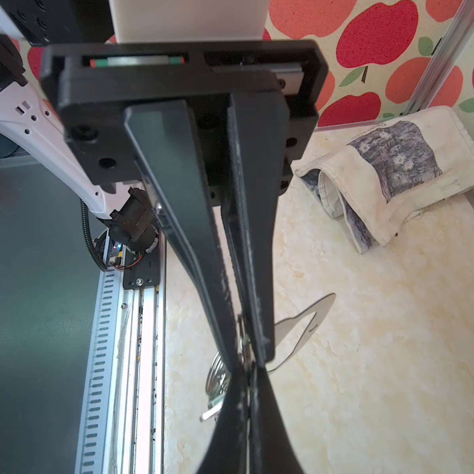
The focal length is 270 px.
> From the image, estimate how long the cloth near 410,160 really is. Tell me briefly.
Roughly 13.9 inches at its longest.
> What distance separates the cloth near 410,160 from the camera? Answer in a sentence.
The cloth near 410,160 sits about 22.8 inches away.
